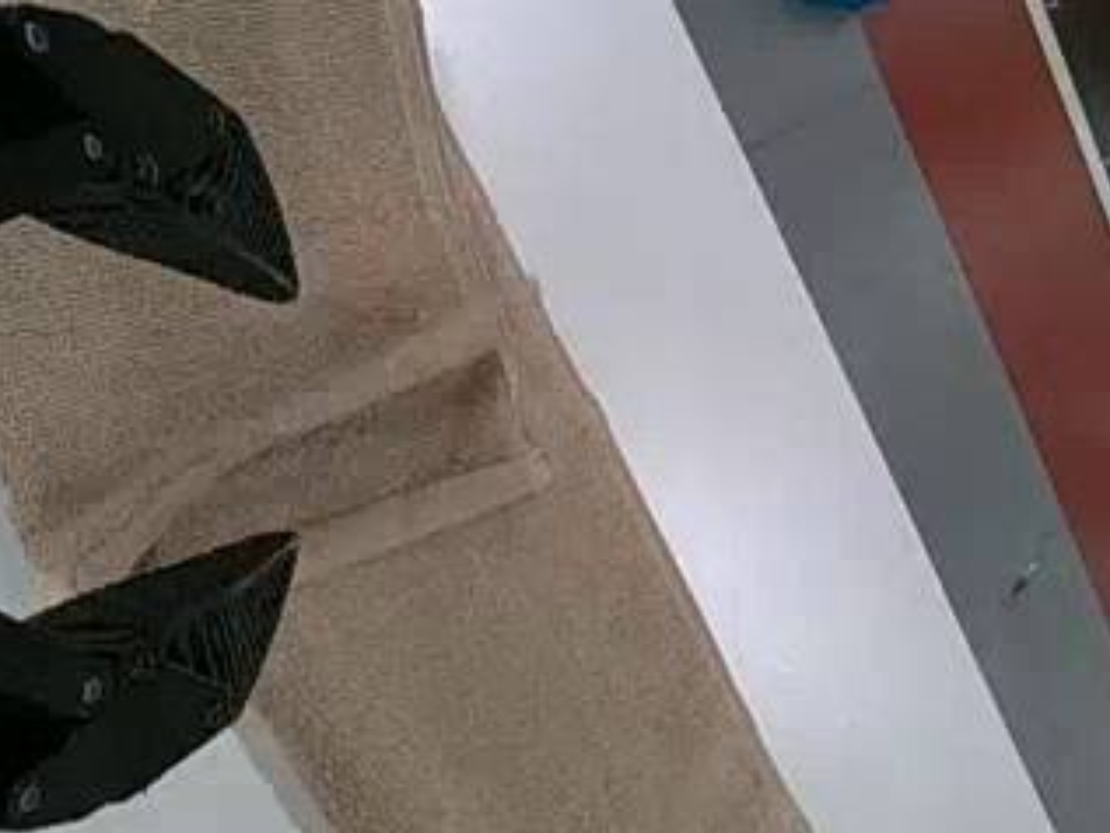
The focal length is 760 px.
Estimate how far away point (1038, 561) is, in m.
1.909
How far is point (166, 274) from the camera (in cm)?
22.9
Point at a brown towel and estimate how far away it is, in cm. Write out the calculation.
Location: (498, 698)
Edge pixels: (74, 590), (564, 357)
Span in pixels = √((564 − 74)² + (590 − 357)²) = 543 px
Actual span ≈ 18.3 cm
Distance from the camera = focal length × actual span / span in pixels = 760 × 18.3 / 543 = 25.6 cm
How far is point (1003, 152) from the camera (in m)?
2.066
